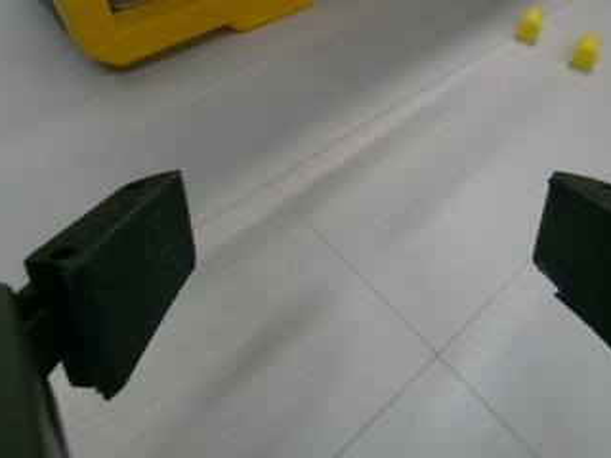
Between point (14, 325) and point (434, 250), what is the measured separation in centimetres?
12.7

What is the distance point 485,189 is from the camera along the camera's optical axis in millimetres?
167

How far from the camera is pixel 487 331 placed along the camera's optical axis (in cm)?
13.5

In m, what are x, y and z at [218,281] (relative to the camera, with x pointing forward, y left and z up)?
(0.143, 0.029, -0.018)

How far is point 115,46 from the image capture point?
0.190 m

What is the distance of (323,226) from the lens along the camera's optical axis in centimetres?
15.6

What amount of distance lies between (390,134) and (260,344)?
0.352 feet

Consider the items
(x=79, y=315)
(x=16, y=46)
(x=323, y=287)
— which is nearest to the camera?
(x=79, y=315)

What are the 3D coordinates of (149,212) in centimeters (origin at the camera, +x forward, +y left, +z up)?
(8.2, 3.0, 0.3)

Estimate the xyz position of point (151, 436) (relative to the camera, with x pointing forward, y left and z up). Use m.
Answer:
(0.117, 0.042, -0.058)

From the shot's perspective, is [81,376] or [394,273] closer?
[81,376]

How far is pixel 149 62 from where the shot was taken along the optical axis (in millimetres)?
206

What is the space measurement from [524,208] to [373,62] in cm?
10.6

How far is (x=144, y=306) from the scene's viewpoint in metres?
0.079

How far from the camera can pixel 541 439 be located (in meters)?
0.118

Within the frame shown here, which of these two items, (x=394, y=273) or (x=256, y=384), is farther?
(x=394, y=273)

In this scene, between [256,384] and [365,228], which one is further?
[365,228]

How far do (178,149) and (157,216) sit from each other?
98 mm

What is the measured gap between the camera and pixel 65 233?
72mm

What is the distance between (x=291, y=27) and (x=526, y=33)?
13.3 centimetres

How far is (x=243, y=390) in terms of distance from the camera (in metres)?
0.124

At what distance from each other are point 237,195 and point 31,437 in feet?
0.405

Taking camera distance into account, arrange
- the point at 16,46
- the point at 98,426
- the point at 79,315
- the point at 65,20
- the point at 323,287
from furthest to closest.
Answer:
the point at 16,46, the point at 65,20, the point at 323,287, the point at 98,426, the point at 79,315
